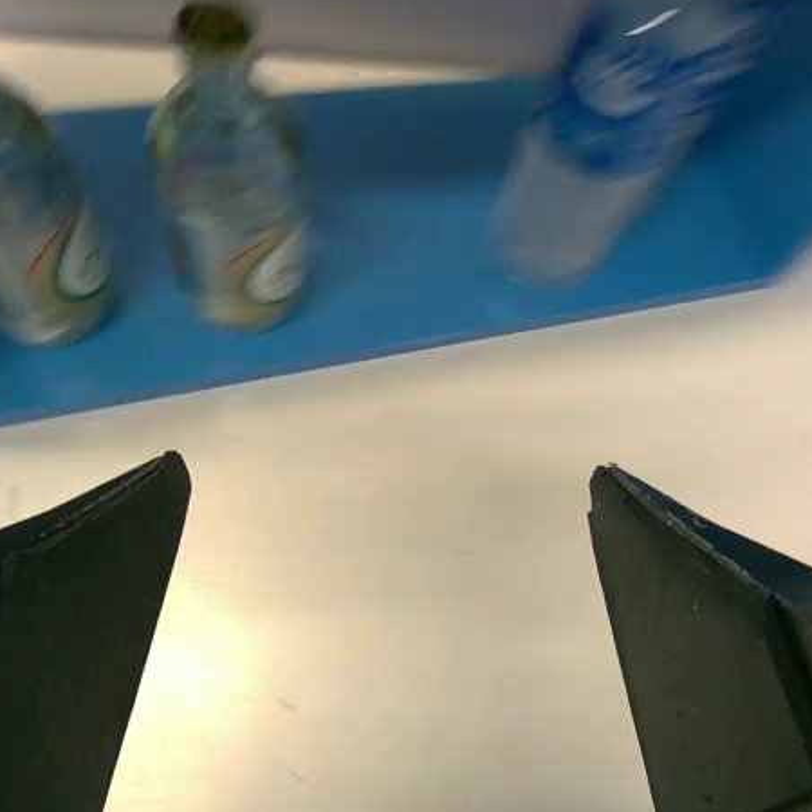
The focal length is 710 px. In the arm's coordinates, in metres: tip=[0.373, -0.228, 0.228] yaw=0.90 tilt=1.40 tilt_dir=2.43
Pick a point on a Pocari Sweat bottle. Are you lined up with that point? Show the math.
Pocari Sweat bottle: pixel (679, 24)
Where the gripper would land if it went straight down: (312, 647)
Gap right in the picture ≈ 0.114 m
Gap up in the picture ≈ 0.209 m
Picture right, in the arm's axes = (cos(yaw), sin(yaw)) = (cos(0.90), sin(0.90)) = (0.622, 0.783)
Picture up, in the arm's axes = (-sin(yaw), cos(yaw)) = (-0.783, 0.622)
Move = gap right × picture right + gap up × picture up = 0.114 × (0.622, 0.783) + 0.209 × (-0.783, 0.622) = (-0.093, 0.219) m
Goal = tip + move = (0.373, -0.228) + (-0.093, 0.219) = (0.280, -0.009) m
Length of the move = √((-0.093)² + 0.219²) = 0.238 m
Lined up (within 0.02 m)? 0.238 ≥ 0.02, so no
